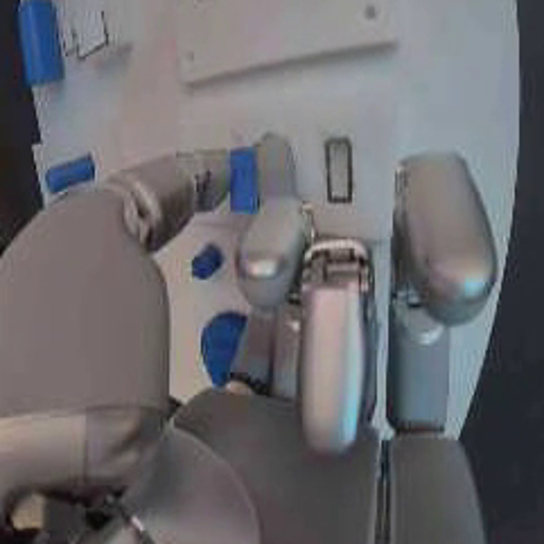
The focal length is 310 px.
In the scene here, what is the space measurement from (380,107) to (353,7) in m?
0.034

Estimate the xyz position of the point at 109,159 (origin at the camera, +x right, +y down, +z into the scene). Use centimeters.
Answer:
(-12.5, -6.9, 20.7)

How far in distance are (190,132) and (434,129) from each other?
0.418 feet

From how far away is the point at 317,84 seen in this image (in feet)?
0.422

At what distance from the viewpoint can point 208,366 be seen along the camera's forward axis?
0.691 feet

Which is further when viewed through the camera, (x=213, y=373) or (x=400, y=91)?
(x=213, y=373)

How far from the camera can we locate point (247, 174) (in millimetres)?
132

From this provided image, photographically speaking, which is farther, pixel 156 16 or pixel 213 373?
pixel 213 373

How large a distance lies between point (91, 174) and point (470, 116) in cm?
24.0

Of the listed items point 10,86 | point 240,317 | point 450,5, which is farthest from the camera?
point 10,86

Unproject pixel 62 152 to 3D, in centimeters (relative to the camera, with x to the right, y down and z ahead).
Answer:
(-20.2, -9.0, 23.8)

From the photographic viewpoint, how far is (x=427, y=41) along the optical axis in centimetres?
10.2

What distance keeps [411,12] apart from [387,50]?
17mm

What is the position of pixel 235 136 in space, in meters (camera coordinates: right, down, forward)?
(-0.018, -0.056, 0.150)

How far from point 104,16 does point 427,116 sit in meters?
0.185

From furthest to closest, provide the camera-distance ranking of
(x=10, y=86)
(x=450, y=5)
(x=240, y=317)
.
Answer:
(x=10, y=86) → (x=240, y=317) → (x=450, y=5)

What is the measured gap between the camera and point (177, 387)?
0.285m

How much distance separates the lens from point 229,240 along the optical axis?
18.5 centimetres

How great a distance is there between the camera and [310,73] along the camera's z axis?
12.8cm

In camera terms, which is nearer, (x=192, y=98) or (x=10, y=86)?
(x=192, y=98)

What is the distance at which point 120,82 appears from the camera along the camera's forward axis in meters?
0.177

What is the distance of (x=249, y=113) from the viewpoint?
14.2 cm
